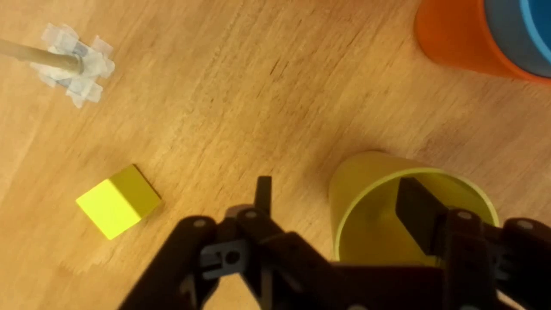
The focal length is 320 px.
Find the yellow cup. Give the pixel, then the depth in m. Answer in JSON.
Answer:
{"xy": [357, 176], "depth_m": 0.168}

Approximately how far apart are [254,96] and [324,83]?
48 millimetres

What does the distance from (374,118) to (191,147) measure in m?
0.13

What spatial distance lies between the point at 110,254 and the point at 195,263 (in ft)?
0.60

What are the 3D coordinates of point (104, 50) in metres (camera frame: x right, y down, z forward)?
(-0.112, -0.070, 0.207)

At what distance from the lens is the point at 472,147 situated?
22.2cm

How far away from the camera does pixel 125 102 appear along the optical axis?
215 mm

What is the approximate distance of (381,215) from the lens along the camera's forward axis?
0.757ft

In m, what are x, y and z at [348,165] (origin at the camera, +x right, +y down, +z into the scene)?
(0.047, 0.006, 0.205)

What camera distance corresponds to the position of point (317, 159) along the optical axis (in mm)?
224

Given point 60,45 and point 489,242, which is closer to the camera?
point 489,242

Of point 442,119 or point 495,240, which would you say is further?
point 442,119

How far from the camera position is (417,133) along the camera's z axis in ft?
0.72

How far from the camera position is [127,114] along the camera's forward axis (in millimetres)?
217

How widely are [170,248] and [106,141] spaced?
0.502 ft

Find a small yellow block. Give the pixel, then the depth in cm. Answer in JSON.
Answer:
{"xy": [118, 202], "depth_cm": 20.1}

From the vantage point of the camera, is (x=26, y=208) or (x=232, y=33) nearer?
(x=232, y=33)

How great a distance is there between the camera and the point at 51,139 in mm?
221

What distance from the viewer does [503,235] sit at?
0.12 m
